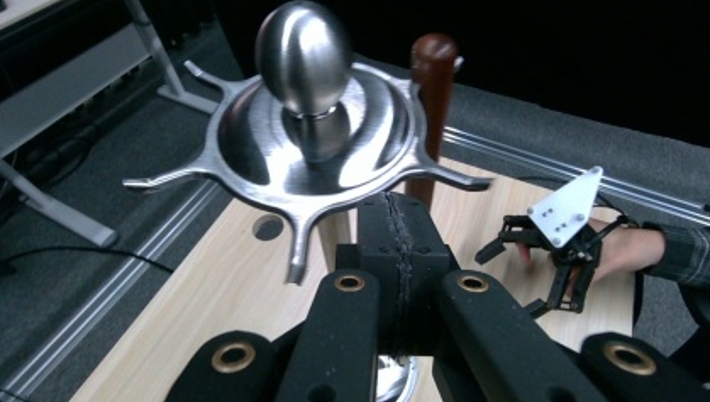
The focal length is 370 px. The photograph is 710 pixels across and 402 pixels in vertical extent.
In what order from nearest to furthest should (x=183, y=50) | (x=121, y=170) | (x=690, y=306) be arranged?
(x=690, y=306) < (x=121, y=170) < (x=183, y=50)

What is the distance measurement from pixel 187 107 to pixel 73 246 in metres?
0.80

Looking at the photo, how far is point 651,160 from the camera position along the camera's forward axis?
1.44 m

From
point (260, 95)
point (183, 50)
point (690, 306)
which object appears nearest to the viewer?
point (260, 95)

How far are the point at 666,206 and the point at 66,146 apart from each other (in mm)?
2467

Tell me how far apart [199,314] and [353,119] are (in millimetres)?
459

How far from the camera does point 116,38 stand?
1.50 metres

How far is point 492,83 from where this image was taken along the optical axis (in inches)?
57.88

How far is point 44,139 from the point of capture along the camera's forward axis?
169.3 cm

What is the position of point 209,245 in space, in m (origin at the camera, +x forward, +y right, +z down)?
(0.565, -0.224, 0.068)

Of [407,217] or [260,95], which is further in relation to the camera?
[260,95]

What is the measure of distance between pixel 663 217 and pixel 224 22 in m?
1.81

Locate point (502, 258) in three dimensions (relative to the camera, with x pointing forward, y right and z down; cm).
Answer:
(53.0, 21.3, 8.3)

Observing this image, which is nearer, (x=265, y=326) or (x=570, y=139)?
(x=265, y=326)

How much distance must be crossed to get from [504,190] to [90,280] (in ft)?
4.51

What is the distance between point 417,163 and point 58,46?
174.9 centimetres

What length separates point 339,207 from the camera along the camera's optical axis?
12.7 cm

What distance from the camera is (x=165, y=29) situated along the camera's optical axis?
2052 millimetres

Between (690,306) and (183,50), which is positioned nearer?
(690,306)

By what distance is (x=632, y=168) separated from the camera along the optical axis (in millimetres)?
1413

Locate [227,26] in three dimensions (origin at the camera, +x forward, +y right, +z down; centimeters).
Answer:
(150.4, -52.2, -71.8)

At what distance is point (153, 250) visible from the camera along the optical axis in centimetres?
133.4

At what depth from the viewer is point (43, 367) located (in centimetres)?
111.3
